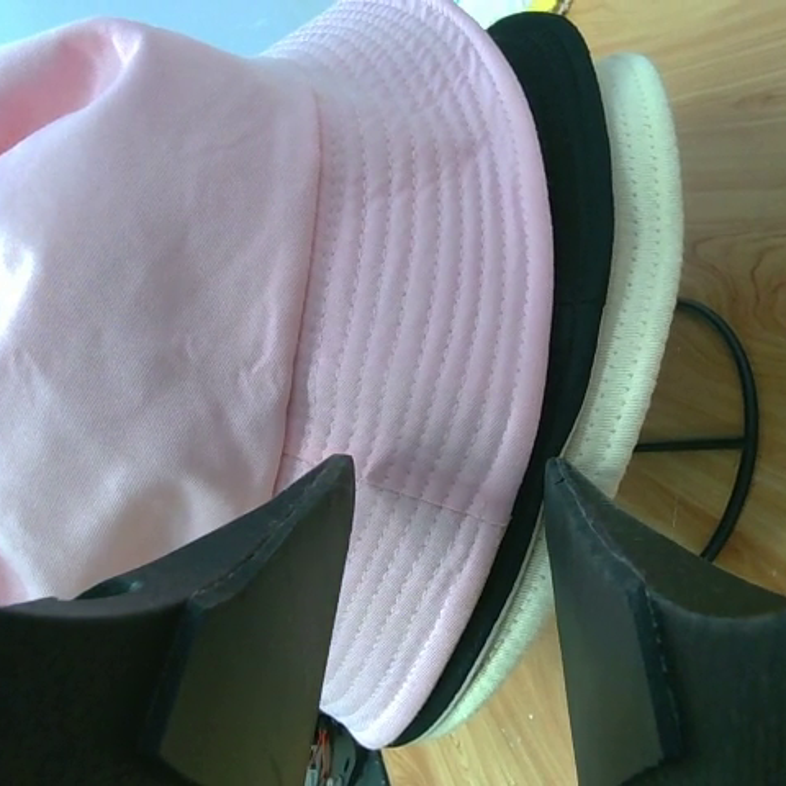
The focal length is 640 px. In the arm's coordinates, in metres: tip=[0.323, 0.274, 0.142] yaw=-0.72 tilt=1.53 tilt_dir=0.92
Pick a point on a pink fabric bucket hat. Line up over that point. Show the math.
Pink fabric bucket hat: at (238, 269)
Going straight down, the gripper lands at: (447, 472)
Error right in the image ≈ -0.007 m
Error up in the image ≈ 0.044 m
Image right, in the arm's axes = (cos(yaw), sin(yaw)) = (cos(-0.72), sin(-0.72)) = (0.752, -0.659)
Image up, in the arm's axes = (-sin(yaw), cos(yaw)) = (0.659, 0.752)
Move = error right * image right + error up * image up = -0.007 * (0.752, -0.659) + 0.044 * (0.659, 0.752) = (0.024, 0.038) m
New position = tip + move = (0.323, 0.274) + (0.024, 0.038) = (0.347, 0.312) m
Distance to move = sqrt(0.024^2 + 0.038^2) = 0.045 m
Lined up before moving (within 0.02 m)? 0.045 >= 0.02, so no
